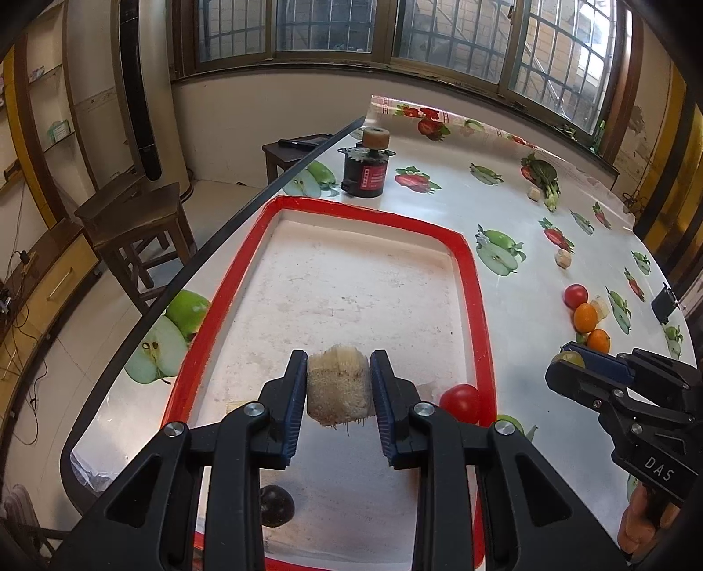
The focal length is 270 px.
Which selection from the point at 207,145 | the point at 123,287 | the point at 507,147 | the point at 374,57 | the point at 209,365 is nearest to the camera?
the point at 209,365

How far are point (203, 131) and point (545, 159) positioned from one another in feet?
6.284

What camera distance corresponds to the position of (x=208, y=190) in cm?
173.0

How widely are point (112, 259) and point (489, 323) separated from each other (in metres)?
1.143

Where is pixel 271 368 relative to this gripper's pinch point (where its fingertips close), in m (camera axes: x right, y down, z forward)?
(-0.047, 0.022, 0.054)

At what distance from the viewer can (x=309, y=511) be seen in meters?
0.124

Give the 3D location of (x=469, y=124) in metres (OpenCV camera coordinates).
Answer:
(0.268, -0.335, 0.432)

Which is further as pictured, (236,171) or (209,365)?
(236,171)

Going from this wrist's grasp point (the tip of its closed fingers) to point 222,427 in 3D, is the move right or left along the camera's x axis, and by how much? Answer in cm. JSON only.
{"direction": "left", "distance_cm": 3.5}

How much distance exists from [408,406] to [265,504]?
0.103 metres

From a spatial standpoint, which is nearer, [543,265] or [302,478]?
[302,478]

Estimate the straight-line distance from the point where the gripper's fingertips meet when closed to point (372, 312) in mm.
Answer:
97

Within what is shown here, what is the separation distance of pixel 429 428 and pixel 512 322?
0.219 m

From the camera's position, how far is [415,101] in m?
1.048

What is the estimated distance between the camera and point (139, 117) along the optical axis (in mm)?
1031

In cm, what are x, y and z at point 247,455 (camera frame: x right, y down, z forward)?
(-2.5, 4.5, 6.0)

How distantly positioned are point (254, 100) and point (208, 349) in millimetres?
1624

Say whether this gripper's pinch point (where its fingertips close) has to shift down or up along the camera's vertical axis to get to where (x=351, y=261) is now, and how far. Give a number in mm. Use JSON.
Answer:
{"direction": "up", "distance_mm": 61}

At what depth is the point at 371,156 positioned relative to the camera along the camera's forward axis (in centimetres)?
31.7

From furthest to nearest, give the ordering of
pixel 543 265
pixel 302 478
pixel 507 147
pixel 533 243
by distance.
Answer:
pixel 507 147 → pixel 533 243 → pixel 543 265 → pixel 302 478

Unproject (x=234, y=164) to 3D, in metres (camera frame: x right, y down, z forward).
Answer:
(-0.721, -0.860, 1.646)

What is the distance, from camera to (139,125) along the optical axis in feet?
3.507

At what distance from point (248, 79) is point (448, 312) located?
5.437 feet

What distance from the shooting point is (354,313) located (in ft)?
0.723

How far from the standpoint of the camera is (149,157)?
1253 millimetres

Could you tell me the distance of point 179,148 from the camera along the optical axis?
1.440m

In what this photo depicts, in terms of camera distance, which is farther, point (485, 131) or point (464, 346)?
point (485, 131)
